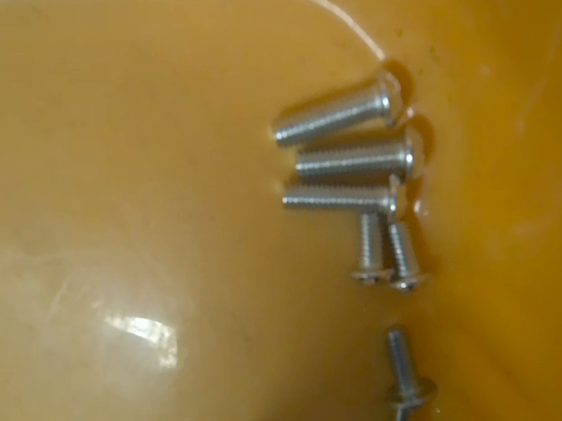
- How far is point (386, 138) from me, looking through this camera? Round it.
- approx. 8 cm
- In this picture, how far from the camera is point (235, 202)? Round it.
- approx. 8 cm
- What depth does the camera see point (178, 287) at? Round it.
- approx. 9 cm
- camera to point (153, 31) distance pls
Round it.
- approx. 8 cm
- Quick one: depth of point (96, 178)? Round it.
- approx. 8 cm
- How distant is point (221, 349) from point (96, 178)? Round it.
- approx. 4 cm
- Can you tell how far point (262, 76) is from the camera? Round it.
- approx. 8 cm
